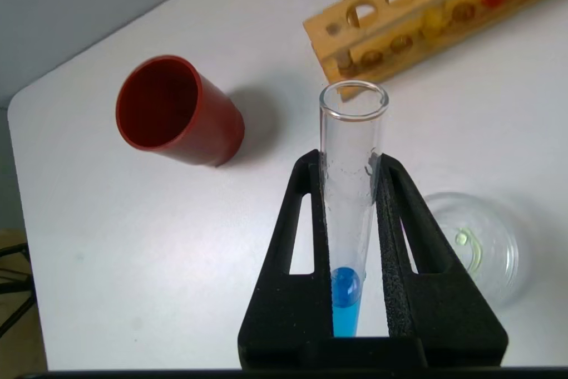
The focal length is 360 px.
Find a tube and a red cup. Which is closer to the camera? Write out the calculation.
Tube: at (348, 180), depth ≈ 11.6 cm
Red cup: at (195, 136), depth ≈ 29.3 cm
Comparison: 11.6 < 29.3
Closer: tube
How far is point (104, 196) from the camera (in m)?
0.401
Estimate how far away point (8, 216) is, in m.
0.795
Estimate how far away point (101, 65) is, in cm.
44.1
